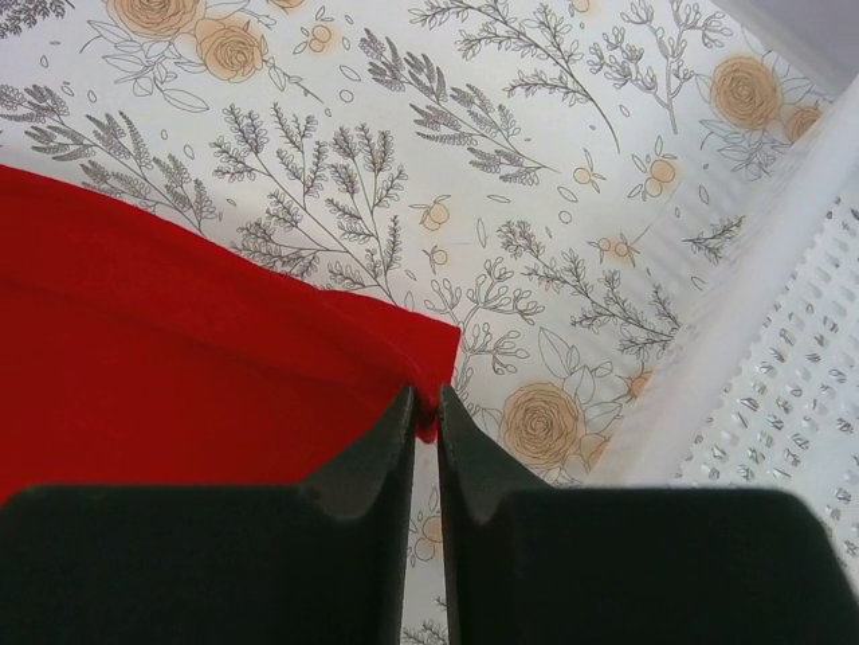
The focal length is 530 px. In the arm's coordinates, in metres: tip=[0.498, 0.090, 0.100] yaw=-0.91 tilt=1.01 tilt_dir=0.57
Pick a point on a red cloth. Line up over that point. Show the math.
Red cloth: pixel (165, 362)
Where the gripper would land: (402, 396)
Offset right in the image ≈ -0.099 m
Offset up in the image ≈ 0.013 m
Image right, in the arm's axes = (cos(yaw), sin(yaw)) = (cos(-0.91), sin(-0.91)) = (0.614, -0.790)
Image up, in the arm's axes = (-sin(yaw), cos(yaw)) = (0.790, 0.614)
Move = offset right * image right + offset up * image up = -0.099 * (0.614, -0.790) + 0.013 * (0.790, 0.614) = (-0.051, 0.086) m
Goal = tip + move = (0.498, 0.090) + (-0.051, 0.086) = (0.447, 0.176) m
Distance to move = sqrt((-0.051)^2 + 0.086^2) = 0.100 m
Lined up before the move (within 0.02 m)? 0.100 >= 0.02, so no
